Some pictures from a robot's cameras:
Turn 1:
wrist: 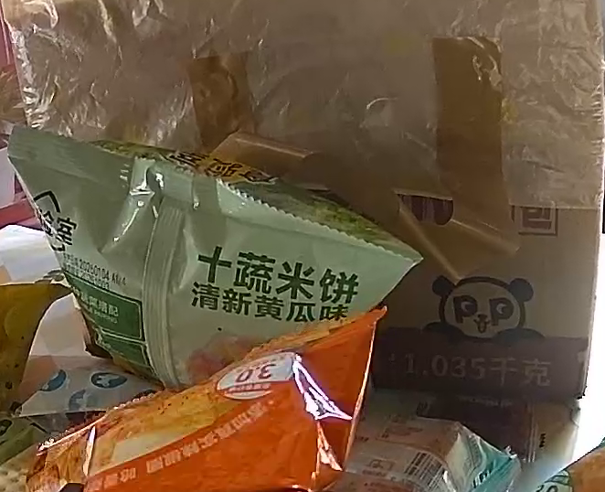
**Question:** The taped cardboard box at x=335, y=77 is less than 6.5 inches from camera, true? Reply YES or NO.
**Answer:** NO.

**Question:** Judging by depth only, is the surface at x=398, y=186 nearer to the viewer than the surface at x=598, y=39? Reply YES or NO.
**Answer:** NO.

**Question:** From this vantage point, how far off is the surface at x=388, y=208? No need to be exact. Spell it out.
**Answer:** Twelve inches.

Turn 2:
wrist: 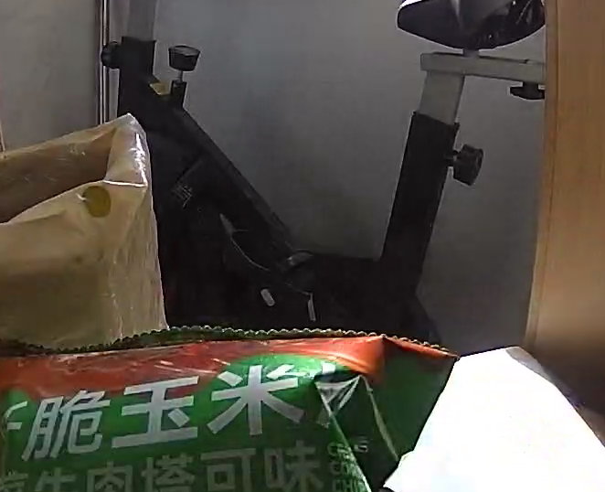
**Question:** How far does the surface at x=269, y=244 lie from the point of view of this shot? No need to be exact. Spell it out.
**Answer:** Forty-four inches.

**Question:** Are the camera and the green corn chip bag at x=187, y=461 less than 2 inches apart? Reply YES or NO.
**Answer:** NO.

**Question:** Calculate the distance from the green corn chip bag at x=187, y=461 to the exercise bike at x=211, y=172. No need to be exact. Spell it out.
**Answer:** Forty-two inches.

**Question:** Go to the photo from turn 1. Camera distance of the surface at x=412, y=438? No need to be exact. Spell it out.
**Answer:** Nine inches.

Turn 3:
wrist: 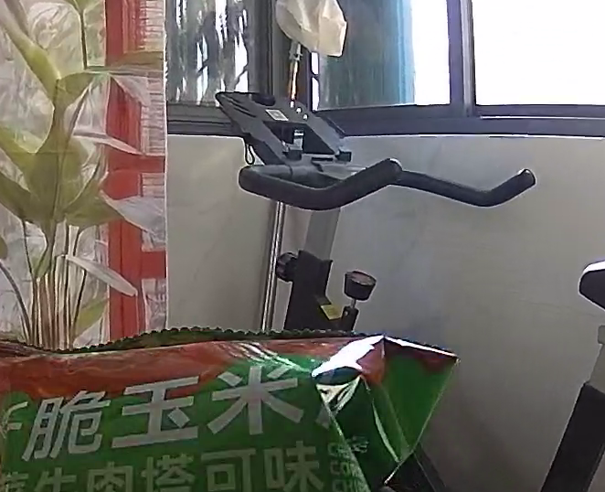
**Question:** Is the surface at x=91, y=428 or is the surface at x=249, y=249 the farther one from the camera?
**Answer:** The surface at x=249, y=249.

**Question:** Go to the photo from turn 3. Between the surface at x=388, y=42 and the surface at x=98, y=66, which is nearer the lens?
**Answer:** The surface at x=98, y=66.

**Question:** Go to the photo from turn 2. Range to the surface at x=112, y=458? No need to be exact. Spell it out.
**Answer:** Four inches.

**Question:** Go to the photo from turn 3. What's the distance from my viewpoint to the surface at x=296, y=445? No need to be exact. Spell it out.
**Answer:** Four inches.

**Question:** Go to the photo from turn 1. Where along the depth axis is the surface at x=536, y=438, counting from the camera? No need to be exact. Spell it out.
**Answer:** Eleven inches.

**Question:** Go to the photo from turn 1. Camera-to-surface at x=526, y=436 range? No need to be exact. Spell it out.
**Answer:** Eleven inches.

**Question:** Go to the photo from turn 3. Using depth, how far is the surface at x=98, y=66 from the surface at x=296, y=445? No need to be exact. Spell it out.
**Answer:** Thirty-eight inches.

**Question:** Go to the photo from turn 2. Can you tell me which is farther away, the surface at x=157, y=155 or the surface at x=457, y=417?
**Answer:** The surface at x=157, y=155.

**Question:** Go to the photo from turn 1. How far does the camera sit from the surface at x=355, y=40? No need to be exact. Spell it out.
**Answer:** Eleven inches.

